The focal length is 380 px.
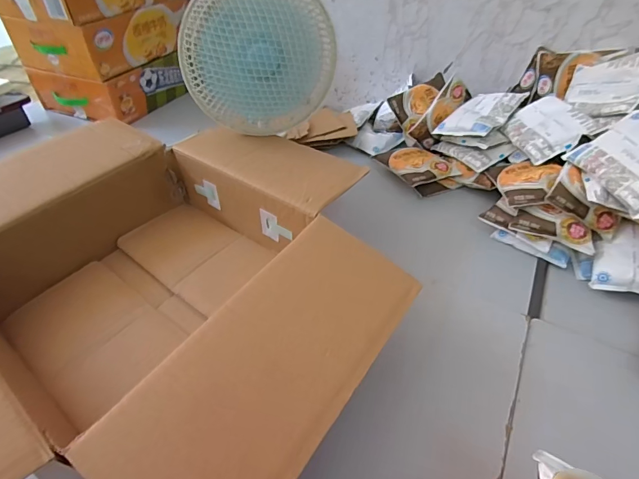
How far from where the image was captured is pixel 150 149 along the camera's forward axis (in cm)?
53.9

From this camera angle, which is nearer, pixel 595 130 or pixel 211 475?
pixel 211 475

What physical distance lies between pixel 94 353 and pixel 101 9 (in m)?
0.675

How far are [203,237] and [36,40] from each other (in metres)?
0.623

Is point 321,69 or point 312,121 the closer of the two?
point 321,69

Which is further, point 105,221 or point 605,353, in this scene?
point 105,221

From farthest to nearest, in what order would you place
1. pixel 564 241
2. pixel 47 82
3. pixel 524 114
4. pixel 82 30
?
1. pixel 47 82
2. pixel 82 30
3. pixel 524 114
4. pixel 564 241

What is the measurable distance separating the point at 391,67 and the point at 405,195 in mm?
309

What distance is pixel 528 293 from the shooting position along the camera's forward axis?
0.505 metres

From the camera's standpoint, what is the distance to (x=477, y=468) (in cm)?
36.2

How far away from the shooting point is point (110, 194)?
50.2cm

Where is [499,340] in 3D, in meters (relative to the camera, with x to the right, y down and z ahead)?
(0.202, 0.113, 0.451)

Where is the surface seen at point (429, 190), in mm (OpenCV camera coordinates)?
(182, -84, 647)

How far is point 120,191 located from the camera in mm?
513

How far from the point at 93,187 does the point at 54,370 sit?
0.221 m

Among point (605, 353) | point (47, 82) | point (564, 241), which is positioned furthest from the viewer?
point (47, 82)

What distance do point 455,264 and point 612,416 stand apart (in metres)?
0.219

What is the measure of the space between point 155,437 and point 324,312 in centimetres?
16.0

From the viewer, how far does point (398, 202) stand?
2.039 feet

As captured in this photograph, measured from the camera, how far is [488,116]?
62.4cm

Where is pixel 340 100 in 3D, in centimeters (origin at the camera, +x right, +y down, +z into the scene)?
(4.7, -32.3, 87.3)

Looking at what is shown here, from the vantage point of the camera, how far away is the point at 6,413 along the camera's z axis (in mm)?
273

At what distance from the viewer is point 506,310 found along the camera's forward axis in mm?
483
